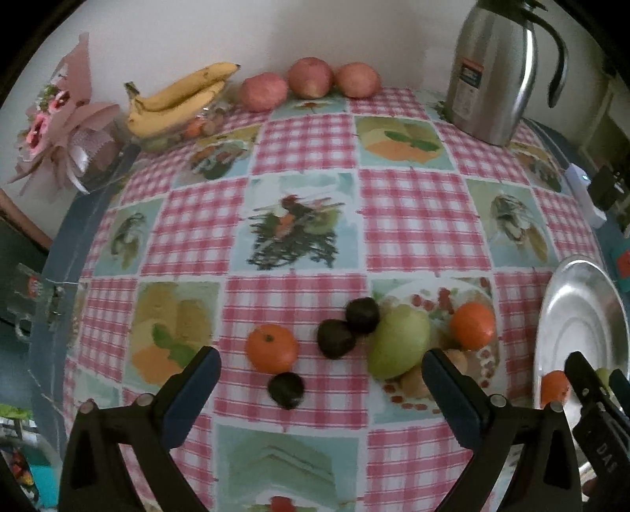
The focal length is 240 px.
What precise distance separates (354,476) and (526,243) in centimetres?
27.6

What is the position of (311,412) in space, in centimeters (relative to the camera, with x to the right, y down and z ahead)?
(-0.6, 9.9, 15.8)

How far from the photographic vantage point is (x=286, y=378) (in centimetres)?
15.4

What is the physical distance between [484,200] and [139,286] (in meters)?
0.397

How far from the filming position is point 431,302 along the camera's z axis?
18.0cm

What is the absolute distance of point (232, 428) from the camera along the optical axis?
0.510ft

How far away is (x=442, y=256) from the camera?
0.637 ft

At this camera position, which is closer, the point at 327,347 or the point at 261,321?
the point at 327,347

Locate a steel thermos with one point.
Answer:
[496, 67]

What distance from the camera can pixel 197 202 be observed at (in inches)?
9.88

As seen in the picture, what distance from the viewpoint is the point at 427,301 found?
7.14 inches

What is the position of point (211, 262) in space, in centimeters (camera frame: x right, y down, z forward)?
(-10.4, -1.4, 21.6)

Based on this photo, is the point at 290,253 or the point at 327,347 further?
the point at 290,253

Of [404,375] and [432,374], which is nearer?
[432,374]

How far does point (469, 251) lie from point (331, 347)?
15.4 centimetres

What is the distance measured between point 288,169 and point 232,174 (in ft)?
0.237

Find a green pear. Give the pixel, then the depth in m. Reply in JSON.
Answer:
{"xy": [398, 342], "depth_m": 0.141}

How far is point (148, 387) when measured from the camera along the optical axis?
0.172 meters

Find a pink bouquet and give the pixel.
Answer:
[58,118]

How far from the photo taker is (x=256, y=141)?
28.2cm
